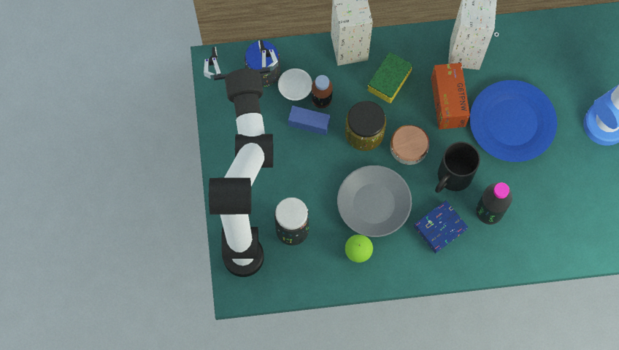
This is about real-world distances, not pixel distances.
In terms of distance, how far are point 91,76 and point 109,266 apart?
1.966 feet

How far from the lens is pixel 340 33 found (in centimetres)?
243.8

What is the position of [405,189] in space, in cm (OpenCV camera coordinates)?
(21.0, 3.3, 249.7)

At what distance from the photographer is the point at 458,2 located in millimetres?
3399

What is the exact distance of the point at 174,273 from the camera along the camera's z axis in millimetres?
3314

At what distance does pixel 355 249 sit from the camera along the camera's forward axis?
242.4 centimetres

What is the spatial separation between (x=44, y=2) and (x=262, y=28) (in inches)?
28.03

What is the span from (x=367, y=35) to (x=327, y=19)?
94.6 centimetres

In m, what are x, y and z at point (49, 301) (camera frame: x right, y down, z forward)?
(-0.748, 0.364, 3.288)

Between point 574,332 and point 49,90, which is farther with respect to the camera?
point 49,90

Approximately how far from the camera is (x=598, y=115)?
8.082 feet

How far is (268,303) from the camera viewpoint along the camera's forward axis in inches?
96.19

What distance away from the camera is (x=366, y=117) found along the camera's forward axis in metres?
2.463

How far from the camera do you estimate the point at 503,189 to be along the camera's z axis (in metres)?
2.348

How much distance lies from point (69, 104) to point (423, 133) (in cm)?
136.7

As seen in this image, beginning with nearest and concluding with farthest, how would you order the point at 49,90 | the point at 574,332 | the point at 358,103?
the point at 358,103
the point at 574,332
the point at 49,90

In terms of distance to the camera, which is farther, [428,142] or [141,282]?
[141,282]
